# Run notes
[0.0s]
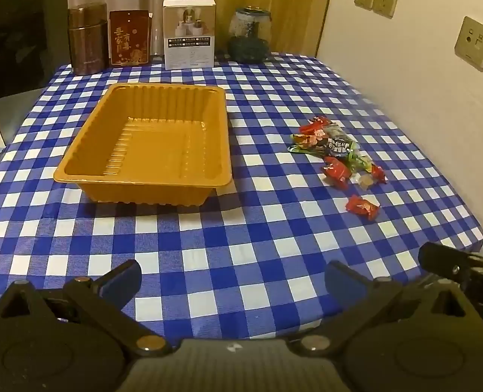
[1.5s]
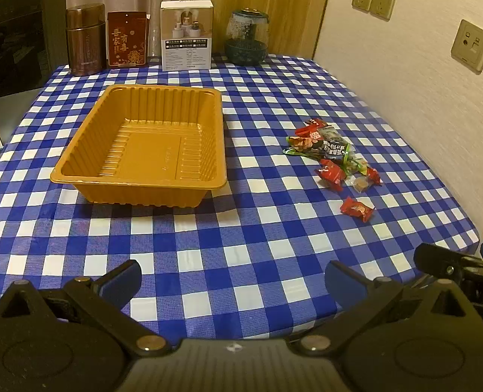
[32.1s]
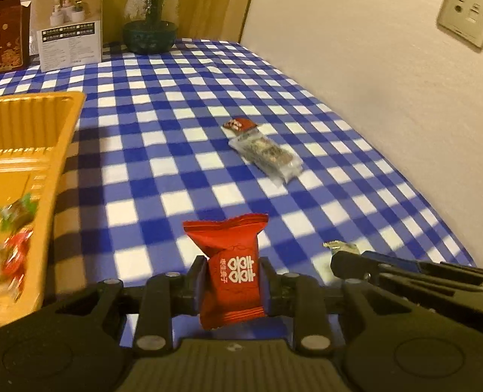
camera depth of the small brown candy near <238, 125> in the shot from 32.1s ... 35.8cm
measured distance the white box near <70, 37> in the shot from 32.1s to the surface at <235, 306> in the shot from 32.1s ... 55.6cm
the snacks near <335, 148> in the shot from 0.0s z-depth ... 45.4cm
